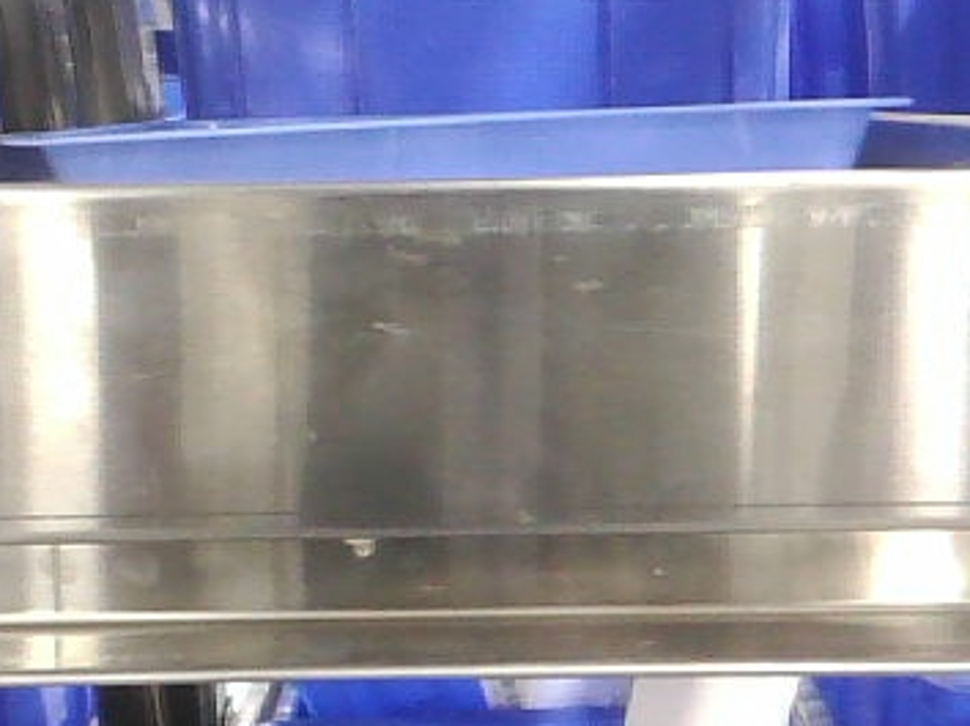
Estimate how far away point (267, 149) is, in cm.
49.0
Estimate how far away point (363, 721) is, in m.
0.897
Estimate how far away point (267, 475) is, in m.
0.262
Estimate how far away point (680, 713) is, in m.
0.850
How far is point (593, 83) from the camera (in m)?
0.738
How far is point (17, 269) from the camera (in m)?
0.252
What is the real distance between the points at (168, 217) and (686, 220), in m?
0.096
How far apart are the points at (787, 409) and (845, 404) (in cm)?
1.1
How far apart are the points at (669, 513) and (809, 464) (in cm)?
2.9
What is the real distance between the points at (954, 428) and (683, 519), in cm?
5.5
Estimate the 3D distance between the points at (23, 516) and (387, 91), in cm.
52.6
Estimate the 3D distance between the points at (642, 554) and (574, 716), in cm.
63.1
